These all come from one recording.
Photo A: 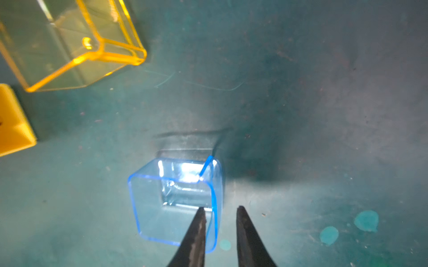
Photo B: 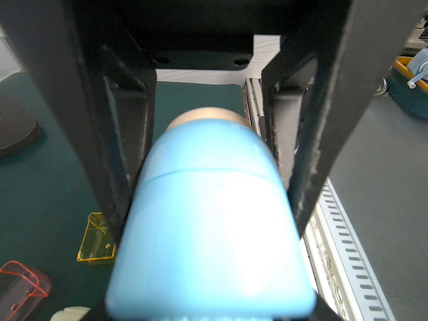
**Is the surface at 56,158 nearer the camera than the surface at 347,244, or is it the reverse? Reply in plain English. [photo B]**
Of the surface at 347,244 and the surface at 56,158, the one nearer the lens is the surface at 347,244.

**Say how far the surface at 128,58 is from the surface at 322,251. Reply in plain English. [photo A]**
The 3D distance between the surface at 128,58 and the surface at 322,251 comes to 19.8 centimeters.

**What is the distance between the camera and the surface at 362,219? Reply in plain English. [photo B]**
The camera sees the surface at 362,219 at a depth of 30.8 centimeters.

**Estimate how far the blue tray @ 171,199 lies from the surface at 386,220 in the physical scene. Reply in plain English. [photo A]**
The surface at 386,220 and the blue tray @ 171,199 are 16.5 centimeters apart.

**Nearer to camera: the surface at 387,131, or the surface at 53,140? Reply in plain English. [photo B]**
Of the surface at 387,131 and the surface at 53,140, the shallower in depth is the surface at 53,140.

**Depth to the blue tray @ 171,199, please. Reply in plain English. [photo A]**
The camera is separated from the blue tray @ 171,199 by 12.7 centimeters.

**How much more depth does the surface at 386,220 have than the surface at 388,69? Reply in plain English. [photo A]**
Along the depth axis, the surface at 386,220 lies beyond the surface at 388,69 by 2.5 centimeters.

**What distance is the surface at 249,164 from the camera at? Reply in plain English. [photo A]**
Seen from the camera, the surface at 249,164 lies at a depth of 11.2 centimeters.

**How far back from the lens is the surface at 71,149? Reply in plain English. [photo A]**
From the lens, the surface at 71,149 is about 12.8 centimeters away.

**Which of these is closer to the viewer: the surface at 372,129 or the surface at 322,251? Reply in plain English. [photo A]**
Between the surface at 372,129 and the surface at 322,251, the one more in the foreground is the surface at 372,129.

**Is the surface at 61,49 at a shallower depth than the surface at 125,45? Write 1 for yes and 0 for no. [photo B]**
1

